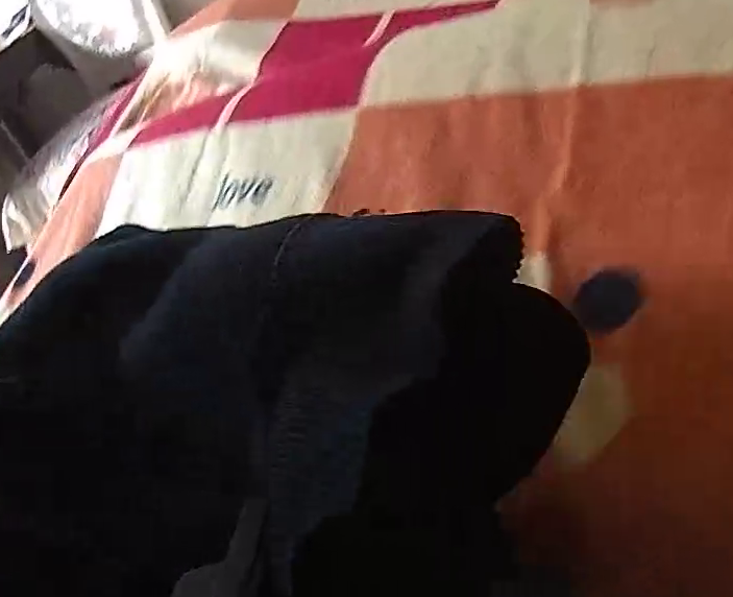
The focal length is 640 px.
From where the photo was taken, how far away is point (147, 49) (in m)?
1.553

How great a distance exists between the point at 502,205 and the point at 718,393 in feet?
0.444

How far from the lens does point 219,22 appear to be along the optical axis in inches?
30.20

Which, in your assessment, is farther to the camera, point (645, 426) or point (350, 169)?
point (350, 169)

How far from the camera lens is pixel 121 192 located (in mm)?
486

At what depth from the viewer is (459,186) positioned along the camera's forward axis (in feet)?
0.971

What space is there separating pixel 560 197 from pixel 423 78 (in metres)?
0.123

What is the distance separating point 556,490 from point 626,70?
0.660ft

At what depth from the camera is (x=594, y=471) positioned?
0.172 m

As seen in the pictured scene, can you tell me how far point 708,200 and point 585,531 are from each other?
13.9 cm

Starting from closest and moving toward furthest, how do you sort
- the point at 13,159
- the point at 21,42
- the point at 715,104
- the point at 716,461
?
the point at 716,461
the point at 715,104
the point at 21,42
the point at 13,159

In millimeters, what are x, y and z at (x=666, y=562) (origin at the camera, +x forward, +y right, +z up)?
(142, 78, -66)

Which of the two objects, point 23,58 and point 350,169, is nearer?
point 350,169

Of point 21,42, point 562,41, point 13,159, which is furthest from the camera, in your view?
point 13,159

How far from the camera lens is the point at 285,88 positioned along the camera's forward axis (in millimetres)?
415

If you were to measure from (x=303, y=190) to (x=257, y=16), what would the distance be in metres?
0.496

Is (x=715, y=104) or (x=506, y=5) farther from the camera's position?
(x=506, y=5)

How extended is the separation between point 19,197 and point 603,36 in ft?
5.158

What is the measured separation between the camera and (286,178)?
1.207ft

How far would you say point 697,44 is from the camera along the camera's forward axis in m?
0.253

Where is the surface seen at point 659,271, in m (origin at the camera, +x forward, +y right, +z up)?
(0.214, 0.105, 0.011)

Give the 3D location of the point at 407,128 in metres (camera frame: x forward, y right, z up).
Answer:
(0.333, 0.022, 0.090)

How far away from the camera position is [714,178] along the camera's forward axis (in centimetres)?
22.4
